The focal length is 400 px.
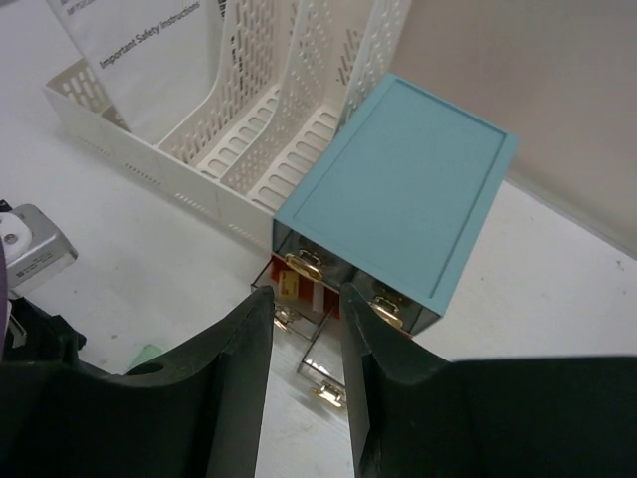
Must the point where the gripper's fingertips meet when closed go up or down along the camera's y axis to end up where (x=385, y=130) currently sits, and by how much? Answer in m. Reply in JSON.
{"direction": "up", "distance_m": 0.131}

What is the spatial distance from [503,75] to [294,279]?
37.0 cm

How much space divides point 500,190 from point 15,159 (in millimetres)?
653

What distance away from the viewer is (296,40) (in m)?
0.400

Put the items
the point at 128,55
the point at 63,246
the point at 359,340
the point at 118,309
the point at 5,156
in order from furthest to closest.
the point at 5,156 > the point at 118,309 > the point at 128,55 > the point at 63,246 > the point at 359,340

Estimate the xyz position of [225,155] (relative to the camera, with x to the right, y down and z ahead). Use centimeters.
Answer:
(-12.9, -11.6, 53.2)

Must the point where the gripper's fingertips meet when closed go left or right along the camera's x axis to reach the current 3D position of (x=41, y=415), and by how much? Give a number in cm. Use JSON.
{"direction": "left", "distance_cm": 1.8}

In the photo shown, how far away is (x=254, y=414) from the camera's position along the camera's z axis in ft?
0.348

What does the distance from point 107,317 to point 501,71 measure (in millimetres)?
552

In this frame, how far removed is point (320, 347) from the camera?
435mm

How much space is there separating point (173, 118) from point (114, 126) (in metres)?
0.069

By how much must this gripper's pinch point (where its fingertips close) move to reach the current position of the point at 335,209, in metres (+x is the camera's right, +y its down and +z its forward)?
(0.019, -0.048, 0.198)

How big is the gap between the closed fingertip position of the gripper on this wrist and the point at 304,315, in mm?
304

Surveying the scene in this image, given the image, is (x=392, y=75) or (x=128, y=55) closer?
(x=128, y=55)

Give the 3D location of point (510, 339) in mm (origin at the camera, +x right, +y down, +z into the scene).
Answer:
(227, 117, 469)

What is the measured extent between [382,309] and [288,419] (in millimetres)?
161

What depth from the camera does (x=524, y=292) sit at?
50.0 cm

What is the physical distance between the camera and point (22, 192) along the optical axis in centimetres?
47.3

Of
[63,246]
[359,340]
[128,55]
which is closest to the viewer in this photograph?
[359,340]

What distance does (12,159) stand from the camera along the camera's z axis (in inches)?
19.35

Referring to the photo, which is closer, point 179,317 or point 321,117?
point 179,317

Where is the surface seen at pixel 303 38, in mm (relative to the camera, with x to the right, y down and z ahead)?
(-18, -214, 411)

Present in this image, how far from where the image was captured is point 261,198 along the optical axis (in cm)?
50.8

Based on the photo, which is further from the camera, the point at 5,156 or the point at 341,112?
the point at 5,156

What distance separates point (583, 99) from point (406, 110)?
23.0cm

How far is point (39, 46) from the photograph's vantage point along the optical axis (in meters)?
0.586

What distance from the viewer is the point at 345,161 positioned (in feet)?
1.222
